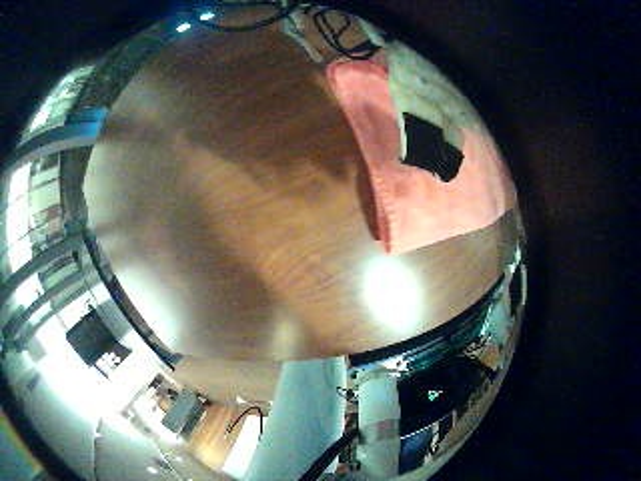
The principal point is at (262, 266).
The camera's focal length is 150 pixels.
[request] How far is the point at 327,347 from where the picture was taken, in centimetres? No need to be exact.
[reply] 18 cm
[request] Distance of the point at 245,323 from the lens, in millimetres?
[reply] 203 mm
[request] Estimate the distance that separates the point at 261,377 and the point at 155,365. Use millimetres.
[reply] 4700 mm
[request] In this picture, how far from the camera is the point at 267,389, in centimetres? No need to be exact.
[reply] 202 cm
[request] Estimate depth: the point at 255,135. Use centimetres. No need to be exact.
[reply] 10 cm
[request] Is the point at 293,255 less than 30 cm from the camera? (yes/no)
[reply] Yes
